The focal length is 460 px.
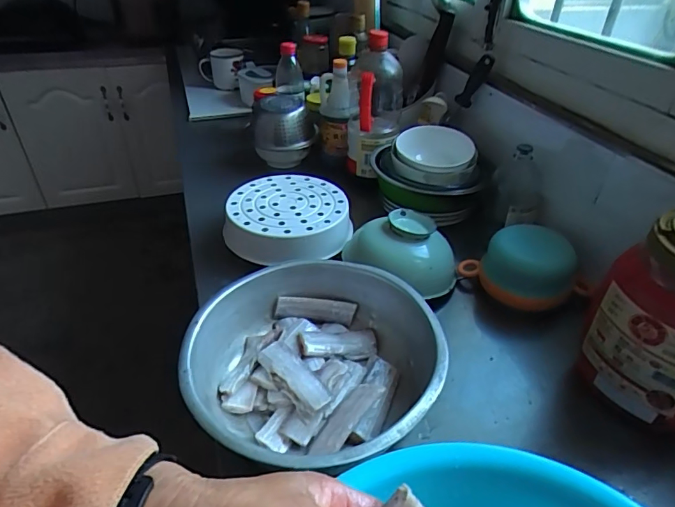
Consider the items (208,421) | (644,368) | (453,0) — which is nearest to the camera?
(208,421)

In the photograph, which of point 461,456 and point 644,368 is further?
point 644,368

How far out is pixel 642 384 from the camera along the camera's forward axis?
49.2 cm

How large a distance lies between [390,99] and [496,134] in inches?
8.02

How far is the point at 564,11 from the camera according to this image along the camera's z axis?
2.479 ft

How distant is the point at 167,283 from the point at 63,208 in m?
0.626

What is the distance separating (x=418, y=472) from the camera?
37.2 cm

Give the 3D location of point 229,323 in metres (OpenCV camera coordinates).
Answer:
(-0.131, 0.085, 0.564)

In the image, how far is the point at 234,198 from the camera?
2.494 ft

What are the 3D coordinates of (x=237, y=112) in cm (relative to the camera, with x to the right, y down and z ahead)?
(-27.6, -39.1, 128.2)

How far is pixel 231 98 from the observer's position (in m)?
1.377

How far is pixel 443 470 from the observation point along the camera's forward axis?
371 millimetres

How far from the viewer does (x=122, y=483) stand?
0.223 metres

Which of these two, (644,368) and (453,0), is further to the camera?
(453,0)

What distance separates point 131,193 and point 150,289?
18.89 inches

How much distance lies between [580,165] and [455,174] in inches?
7.34

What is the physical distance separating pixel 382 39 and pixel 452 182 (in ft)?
0.937

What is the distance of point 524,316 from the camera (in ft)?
2.235

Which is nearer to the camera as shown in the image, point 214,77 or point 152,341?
point 214,77

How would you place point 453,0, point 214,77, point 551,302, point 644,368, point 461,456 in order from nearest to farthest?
point 461,456 < point 644,368 < point 551,302 < point 453,0 < point 214,77

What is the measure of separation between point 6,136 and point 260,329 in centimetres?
178.7

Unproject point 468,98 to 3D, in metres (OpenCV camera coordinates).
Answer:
(0.243, -0.288, 0.858)

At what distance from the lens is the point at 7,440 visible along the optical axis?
234 millimetres
